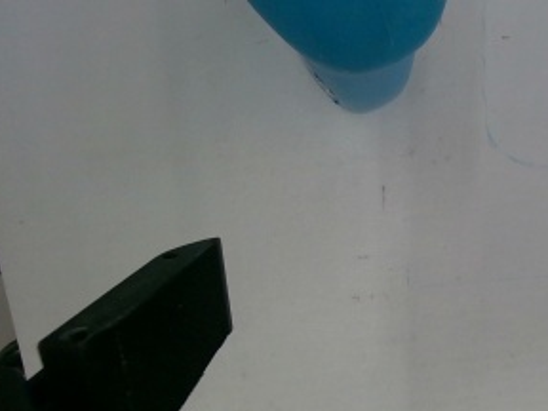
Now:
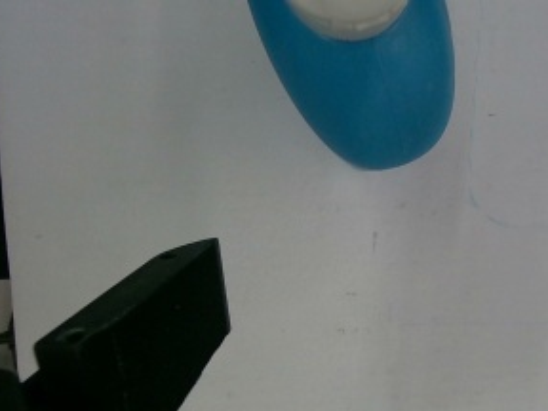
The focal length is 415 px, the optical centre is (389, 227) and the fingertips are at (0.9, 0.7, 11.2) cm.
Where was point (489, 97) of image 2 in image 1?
[502, 17]
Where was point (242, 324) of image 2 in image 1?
[250, 299]
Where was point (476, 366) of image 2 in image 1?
[505, 326]
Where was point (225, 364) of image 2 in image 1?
[236, 344]
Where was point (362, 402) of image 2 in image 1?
[385, 373]
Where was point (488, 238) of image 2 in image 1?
[510, 182]
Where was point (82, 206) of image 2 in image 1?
[63, 185]
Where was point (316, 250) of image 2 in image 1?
[321, 211]
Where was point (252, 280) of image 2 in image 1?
[254, 251]
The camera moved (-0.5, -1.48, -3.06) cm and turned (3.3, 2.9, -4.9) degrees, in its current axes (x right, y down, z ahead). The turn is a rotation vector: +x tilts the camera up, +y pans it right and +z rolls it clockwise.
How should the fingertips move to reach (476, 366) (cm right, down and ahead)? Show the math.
In image 1: (505, 326)
Lens distortion: small
Corrected for the turn = (505, 326) rotated by (-3.3, -2.9, 4.9) degrees = (474, 359)
Shift in y = 359 - 366 = -7 px, too small to triangulate
Depth by eye ≈ 30.5 cm
Right of the camera = (x - centre x) × depth / focal length = (476 - 389) × 30.5 / 415 = 6.4 cm
Down from the camera = (y - centre y) × depth / focal length = (366 - 227) × 30.5 / 415 = 10.2 cm
Offset = (right, down, depth) - fingertips = (6.4, 10.2, 30.5) - (0.9, 0.7, 11.2) = (5.5, 9.5, 19.3) cm
Is that point where the fingertips would close? no
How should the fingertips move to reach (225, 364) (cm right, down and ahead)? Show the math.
In image 1: (236, 344)
Lens distortion: small
Corrected for the turn = (236, 344) rotated by (-3.3, -2.9, 4.9) degrees = (198, 358)
Shift in x = 198 - 225 = -27 px
Pixels from centre = 198 - 389 = -191 px
Depth = (focal length × move right - pixels from centre × move ahead) / shift = (415 × (-0.5) - (-191) × (-3.06)) / (-27) = (-207.5 - 584.46) / (-27) = -791.96 / (-27) = 29.3 cm
Right of the camera = (x - centre x) × depth / focal length = (225 - 389) × 29.3 / 415 = -11.6 cm
Down from the camera = (y - centre y) × depth / focal length = (364 - 227) × 29.3 / 415 = 9.7 cm
Offset = (right, down, depth) - fingertips = (-11.6, 9.7, 29.3) - (0.9, 0.7, 11.2) = (-12.5, 9.0, 18.1) cm
Is that point where the fingertips would close? no
